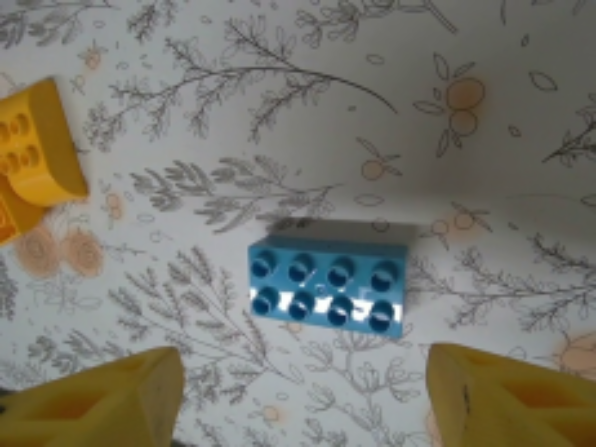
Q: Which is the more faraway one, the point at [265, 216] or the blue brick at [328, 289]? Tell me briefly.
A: My answer is the point at [265, 216].
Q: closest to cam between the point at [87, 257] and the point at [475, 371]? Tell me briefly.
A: The point at [475, 371] is nearer.
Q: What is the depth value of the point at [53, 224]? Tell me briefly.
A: I'd estimate 216 millimeters.
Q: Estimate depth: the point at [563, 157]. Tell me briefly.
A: Roughly 124 millimeters.
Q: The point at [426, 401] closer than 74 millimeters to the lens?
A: Nope
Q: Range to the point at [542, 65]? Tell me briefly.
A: About 121 millimeters from the camera.
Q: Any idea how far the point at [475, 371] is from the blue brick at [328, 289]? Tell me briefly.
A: They're about 74 millimeters apart.
